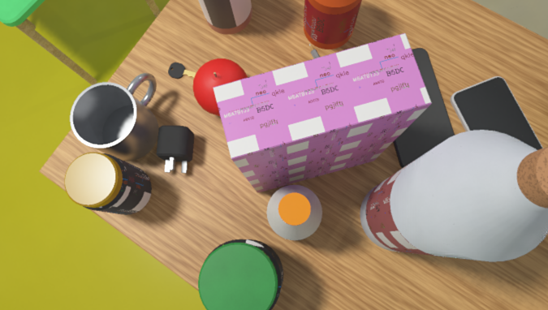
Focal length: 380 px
Which is the more distant of point (209, 169) and the jar near (240, 282)? Point (209, 169) is the more distant one.
Which is the more distant of the bottle near (294, 212) and the key near (179, 71)? The key is the more distant one.
Which is the more distant of the charger near (175, 146) and point (538, 2)? Point (538, 2) is the more distant one.
Which is the more distant of point (421, 226) and point (306, 24)? Point (306, 24) is the more distant one.
Which is the more distant of point (297, 0) and point (71, 51)? Point (71, 51) is the more distant one.
